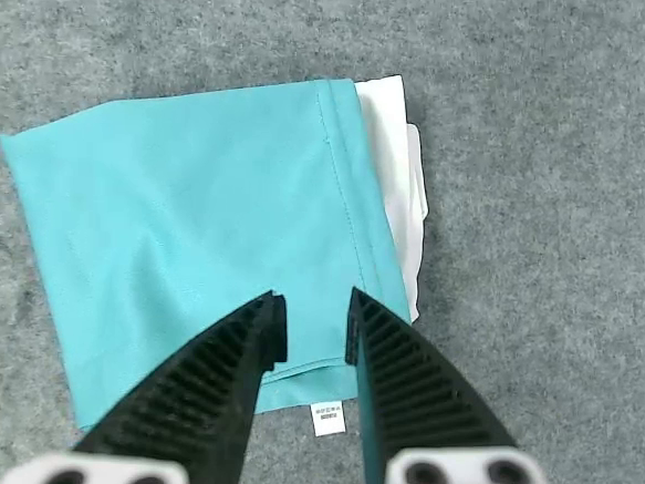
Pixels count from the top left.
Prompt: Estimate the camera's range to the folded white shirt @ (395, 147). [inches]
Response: 9.8 in

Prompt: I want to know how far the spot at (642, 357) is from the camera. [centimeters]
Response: 30.0 cm

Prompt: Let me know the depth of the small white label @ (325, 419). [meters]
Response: 0.223 m

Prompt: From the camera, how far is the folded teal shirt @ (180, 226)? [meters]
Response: 0.223 m

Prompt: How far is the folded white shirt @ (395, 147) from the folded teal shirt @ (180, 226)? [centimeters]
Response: 11.0 cm

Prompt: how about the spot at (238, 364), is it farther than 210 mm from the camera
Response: no

